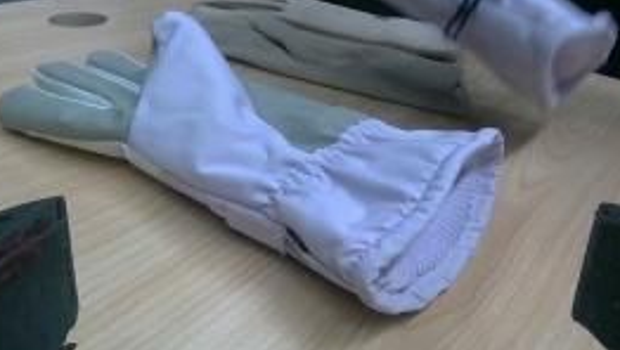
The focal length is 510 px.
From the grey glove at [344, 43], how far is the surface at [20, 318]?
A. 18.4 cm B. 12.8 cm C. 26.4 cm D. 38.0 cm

D

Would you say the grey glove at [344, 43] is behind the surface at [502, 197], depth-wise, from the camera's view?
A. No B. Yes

B

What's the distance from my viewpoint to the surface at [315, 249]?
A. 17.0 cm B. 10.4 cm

A

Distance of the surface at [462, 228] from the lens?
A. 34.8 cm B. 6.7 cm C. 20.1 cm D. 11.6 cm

C

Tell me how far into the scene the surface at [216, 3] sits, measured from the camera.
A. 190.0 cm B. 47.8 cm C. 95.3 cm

B

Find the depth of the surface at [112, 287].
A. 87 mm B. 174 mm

B

